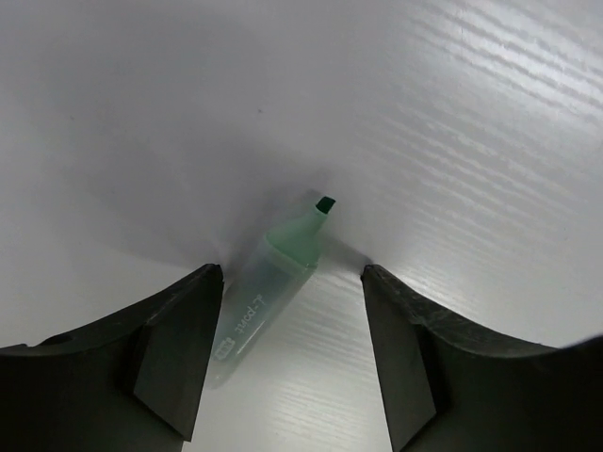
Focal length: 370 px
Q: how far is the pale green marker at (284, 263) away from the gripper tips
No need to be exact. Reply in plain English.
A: The gap between the jaw tips and the pale green marker at (284, 263) is about 0.01 m.
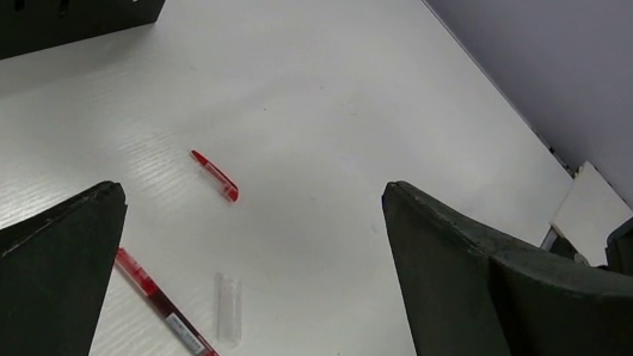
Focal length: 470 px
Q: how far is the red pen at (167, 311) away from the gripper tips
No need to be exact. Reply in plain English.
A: The gap between the jaw tips and the red pen at (167, 311) is about 0.18 m.
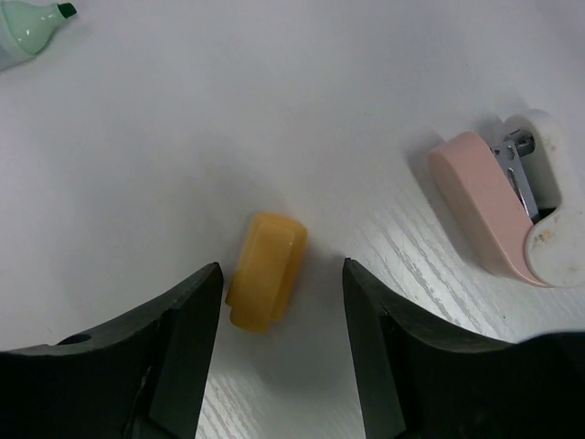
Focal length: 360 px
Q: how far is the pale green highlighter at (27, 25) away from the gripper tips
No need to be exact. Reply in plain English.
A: The gap between the jaw tips and the pale green highlighter at (27, 25) is about 0.15 m.
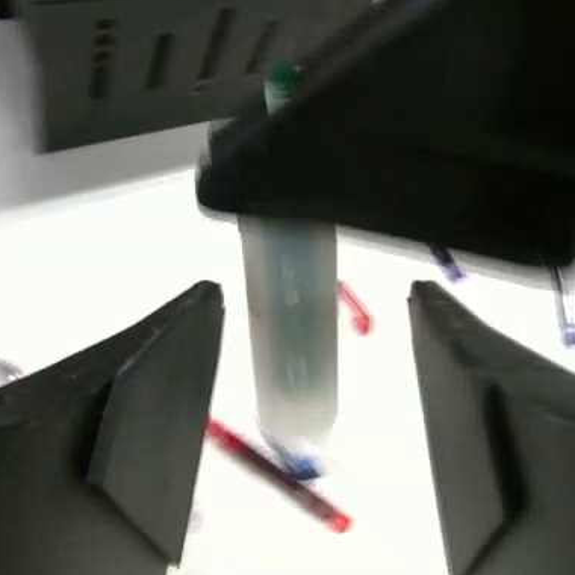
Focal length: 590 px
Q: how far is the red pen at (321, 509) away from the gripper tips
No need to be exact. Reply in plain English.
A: The gap between the jaw tips and the red pen at (321, 509) is about 0.22 m.
